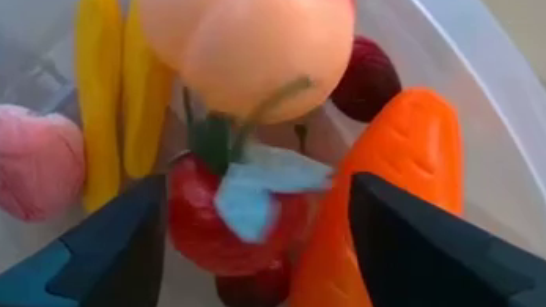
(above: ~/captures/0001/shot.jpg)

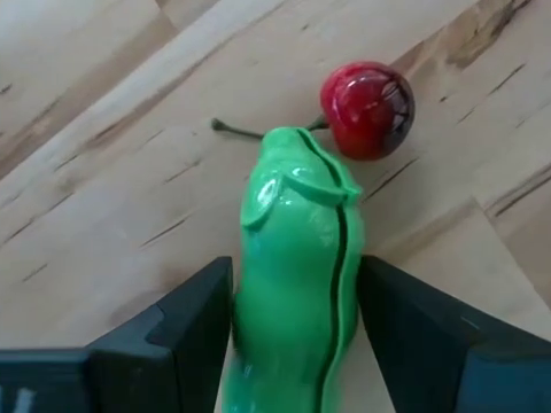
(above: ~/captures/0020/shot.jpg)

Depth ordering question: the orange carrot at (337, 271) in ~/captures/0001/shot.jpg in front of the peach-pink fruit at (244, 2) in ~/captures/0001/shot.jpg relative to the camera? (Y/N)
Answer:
N
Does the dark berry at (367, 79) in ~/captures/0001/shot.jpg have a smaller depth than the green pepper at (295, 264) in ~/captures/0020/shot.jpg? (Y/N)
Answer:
N
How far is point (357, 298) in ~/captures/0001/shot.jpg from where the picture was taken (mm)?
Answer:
approximately 127 millimetres
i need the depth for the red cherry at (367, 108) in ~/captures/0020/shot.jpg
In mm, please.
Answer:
approximately 90 millimetres
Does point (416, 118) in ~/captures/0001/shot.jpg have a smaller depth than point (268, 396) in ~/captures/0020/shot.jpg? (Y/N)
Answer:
N
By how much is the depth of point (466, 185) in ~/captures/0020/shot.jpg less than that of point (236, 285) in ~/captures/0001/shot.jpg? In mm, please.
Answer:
40 millimetres
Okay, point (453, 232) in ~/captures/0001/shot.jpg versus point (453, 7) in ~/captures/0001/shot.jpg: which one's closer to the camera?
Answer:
point (453, 232) in ~/captures/0001/shot.jpg
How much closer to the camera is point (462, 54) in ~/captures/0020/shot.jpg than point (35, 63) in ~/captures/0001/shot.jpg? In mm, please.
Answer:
41 millimetres
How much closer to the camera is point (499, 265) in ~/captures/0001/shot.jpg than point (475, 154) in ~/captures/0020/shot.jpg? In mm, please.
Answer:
33 millimetres
